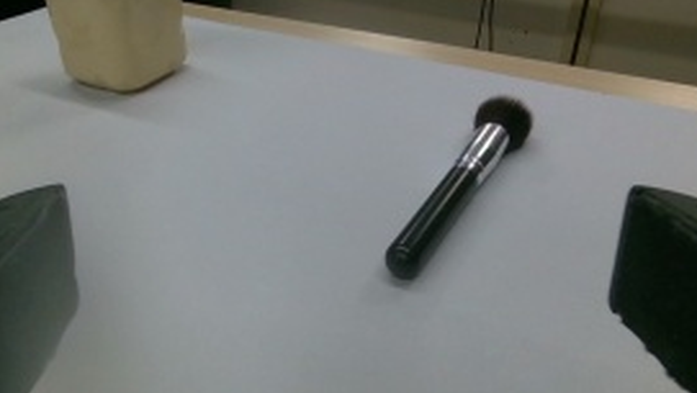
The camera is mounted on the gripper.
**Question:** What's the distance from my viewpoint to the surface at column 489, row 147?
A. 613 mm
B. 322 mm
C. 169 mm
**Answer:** B. 322 mm

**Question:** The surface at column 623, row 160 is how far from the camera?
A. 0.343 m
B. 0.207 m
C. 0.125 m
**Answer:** A. 0.343 m

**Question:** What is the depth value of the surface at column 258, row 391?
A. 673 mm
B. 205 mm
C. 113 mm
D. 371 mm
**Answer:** B. 205 mm

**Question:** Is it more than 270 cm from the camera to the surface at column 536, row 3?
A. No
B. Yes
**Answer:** A. No

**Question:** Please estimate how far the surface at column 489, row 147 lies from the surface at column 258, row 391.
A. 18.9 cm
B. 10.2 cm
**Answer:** A. 18.9 cm

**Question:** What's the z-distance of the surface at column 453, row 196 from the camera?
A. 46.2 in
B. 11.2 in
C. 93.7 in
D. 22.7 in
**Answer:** B. 11.2 in

